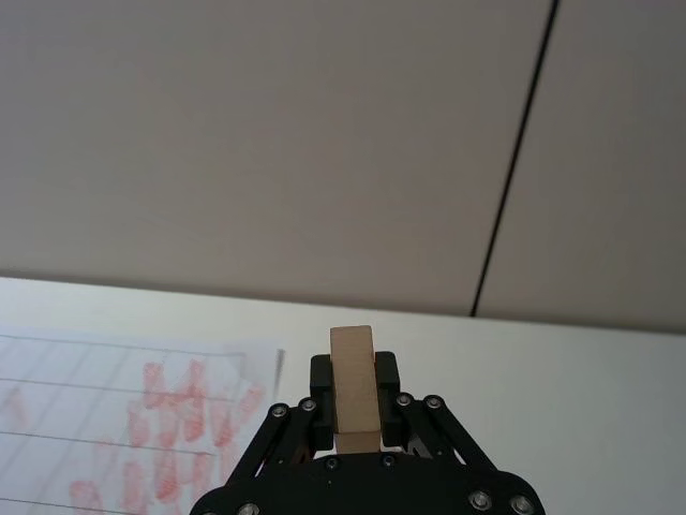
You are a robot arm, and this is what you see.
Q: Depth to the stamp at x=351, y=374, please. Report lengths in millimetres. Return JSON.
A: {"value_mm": 161}
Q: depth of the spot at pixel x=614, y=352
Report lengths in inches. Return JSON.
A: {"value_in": 12.7}
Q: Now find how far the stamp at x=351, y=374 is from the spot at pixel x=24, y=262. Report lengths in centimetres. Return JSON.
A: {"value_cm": 37.7}
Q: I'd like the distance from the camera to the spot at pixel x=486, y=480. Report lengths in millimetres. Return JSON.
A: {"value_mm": 107}
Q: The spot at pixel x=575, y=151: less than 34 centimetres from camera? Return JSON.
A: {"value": true}
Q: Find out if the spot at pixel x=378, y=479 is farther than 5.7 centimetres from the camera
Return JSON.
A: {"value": true}
